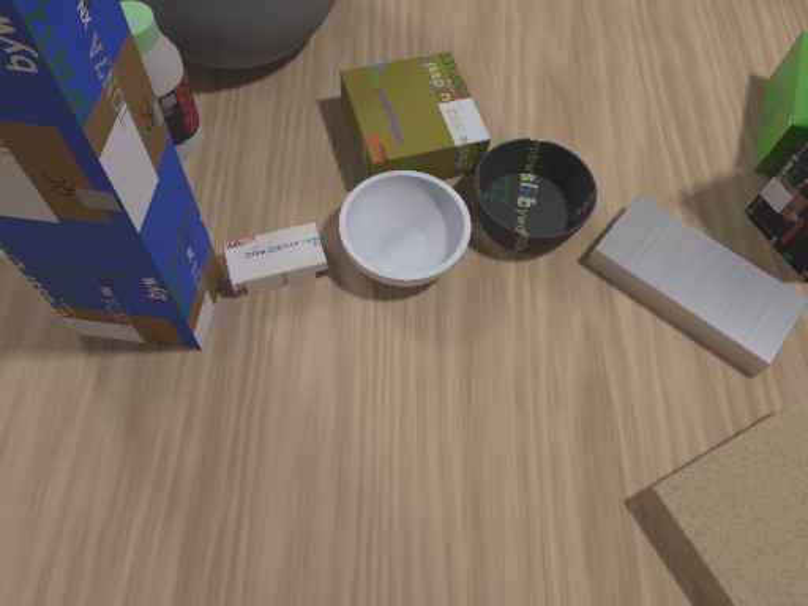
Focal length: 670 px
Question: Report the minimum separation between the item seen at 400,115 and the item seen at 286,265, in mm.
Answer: about 49 millimeters

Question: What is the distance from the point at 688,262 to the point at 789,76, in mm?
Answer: about 173 millimeters

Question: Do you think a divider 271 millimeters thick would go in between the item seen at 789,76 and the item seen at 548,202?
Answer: no

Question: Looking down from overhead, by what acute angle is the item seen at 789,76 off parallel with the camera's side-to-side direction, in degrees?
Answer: about 70°

